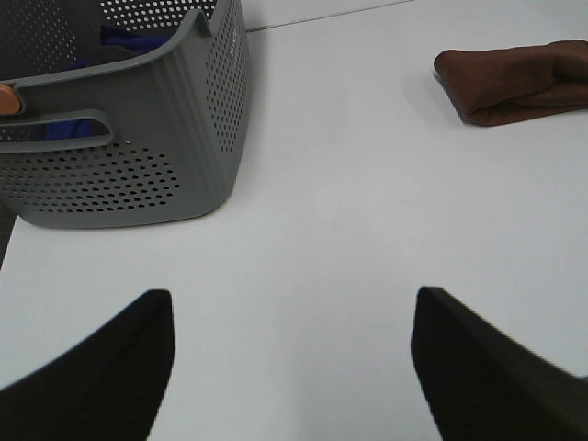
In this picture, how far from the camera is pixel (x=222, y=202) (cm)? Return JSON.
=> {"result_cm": 48.4}
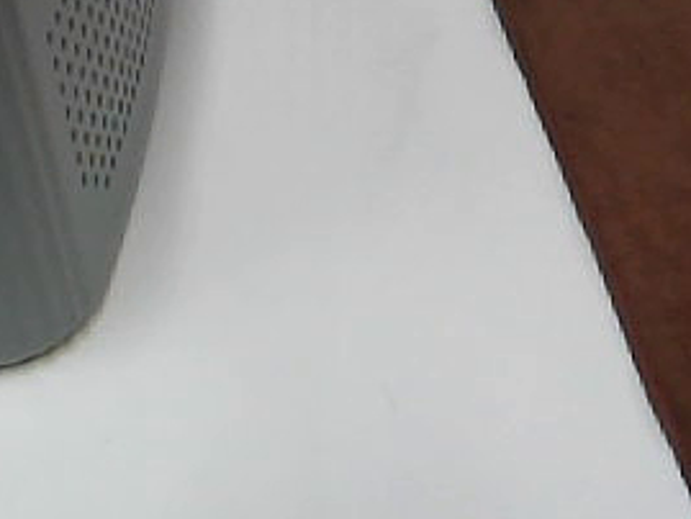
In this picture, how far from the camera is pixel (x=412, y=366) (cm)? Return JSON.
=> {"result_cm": 45.9}
